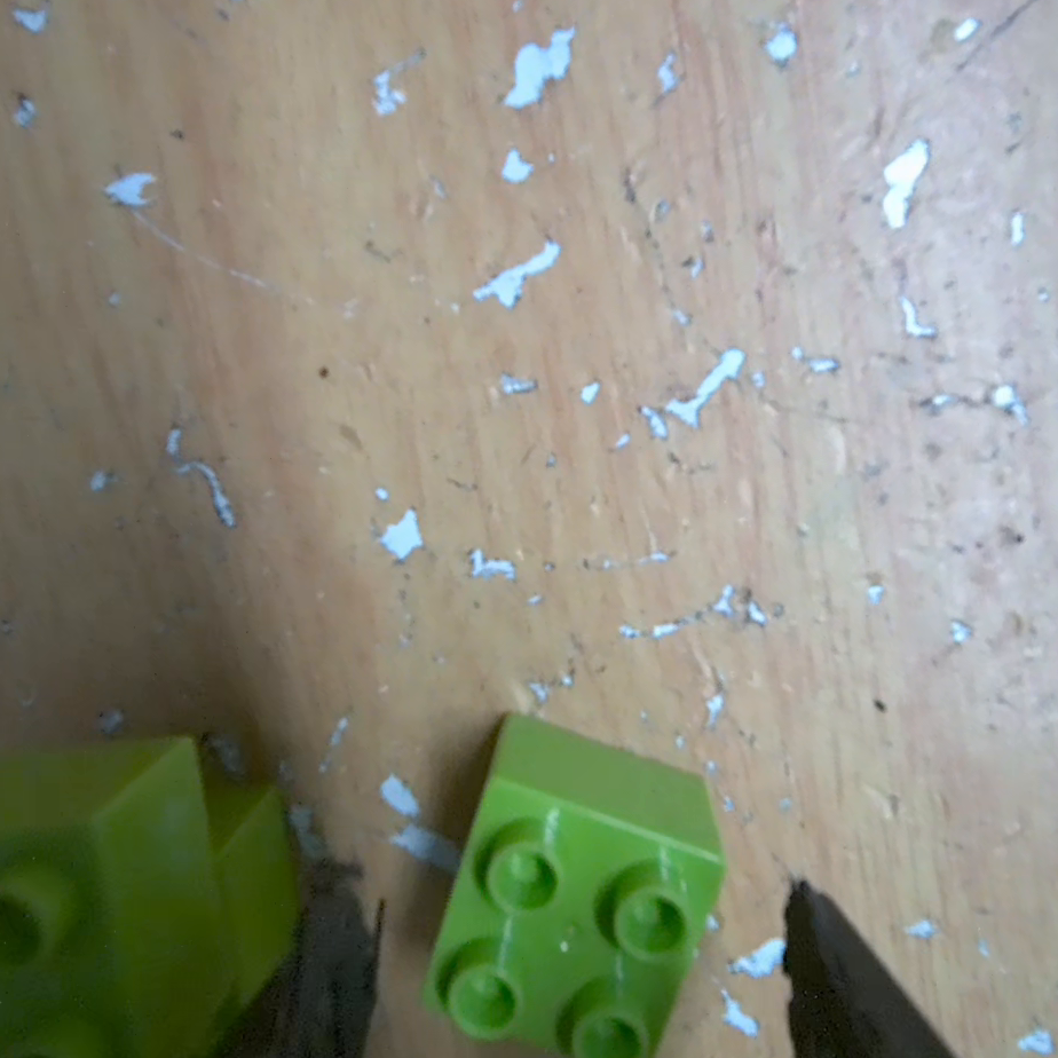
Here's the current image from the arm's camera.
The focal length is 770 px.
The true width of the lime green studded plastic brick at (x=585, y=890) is 1.2 in.
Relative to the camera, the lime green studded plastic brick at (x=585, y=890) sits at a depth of 3.7 in.
